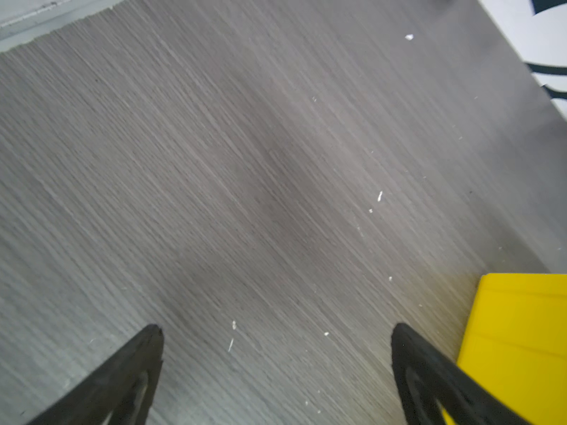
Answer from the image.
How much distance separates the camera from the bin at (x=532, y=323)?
About 7.5 inches.
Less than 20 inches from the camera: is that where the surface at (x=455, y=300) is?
yes
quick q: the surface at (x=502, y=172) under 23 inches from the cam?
yes
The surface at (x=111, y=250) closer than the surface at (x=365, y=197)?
yes
